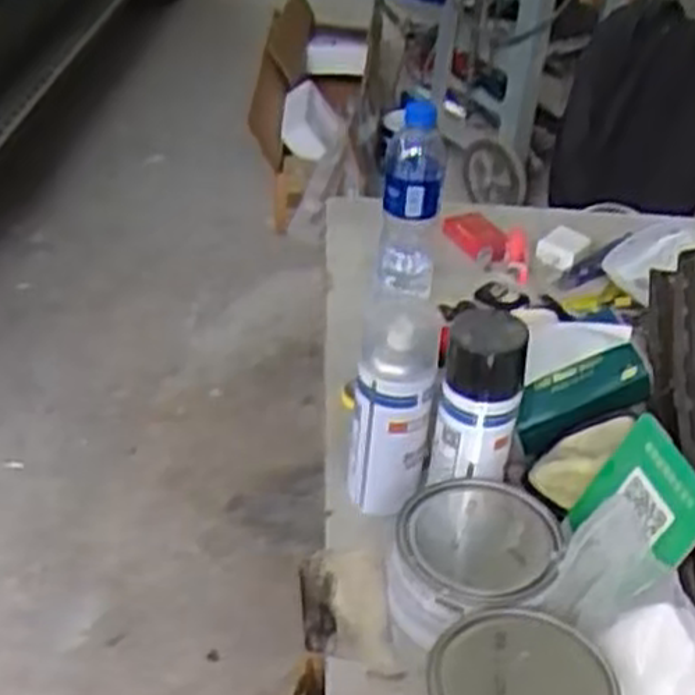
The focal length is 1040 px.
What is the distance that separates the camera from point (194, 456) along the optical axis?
189.8 cm

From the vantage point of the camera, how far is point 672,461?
0.789 meters

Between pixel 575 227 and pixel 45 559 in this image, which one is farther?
pixel 45 559

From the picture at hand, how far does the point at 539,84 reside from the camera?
9.178 ft

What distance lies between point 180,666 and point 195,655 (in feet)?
0.094

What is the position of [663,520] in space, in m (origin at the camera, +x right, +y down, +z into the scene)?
(0.244, 0.133, 0.786)

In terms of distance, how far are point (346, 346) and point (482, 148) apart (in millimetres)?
1652

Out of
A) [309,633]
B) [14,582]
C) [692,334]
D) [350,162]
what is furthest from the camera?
[350,162]

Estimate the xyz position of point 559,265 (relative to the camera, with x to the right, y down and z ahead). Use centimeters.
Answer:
(25.5, -9.9, 124.9)

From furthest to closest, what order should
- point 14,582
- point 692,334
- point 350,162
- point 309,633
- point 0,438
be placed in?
1. point 350,162
2. point 0,438
3. point 14,582
4. point 692,334
5. point 309,633

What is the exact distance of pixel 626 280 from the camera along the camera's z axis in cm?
122.0

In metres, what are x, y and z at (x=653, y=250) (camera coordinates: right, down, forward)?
(0.359, -0.114, 1.212)

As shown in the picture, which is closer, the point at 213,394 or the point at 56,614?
the point at 56,614

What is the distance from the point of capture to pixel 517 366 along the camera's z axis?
0.873 metres

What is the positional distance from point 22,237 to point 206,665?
1.152 meters

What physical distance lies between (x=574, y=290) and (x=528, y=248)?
7.4 cm

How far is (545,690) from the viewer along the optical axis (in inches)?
26.90

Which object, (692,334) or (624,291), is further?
(624,291)

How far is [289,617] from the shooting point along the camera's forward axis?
5.433 ft

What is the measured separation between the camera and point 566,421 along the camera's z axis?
0.939m

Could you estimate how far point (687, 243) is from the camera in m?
1.171

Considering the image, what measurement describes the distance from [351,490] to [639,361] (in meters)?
0.286

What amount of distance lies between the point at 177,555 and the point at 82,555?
160 mm
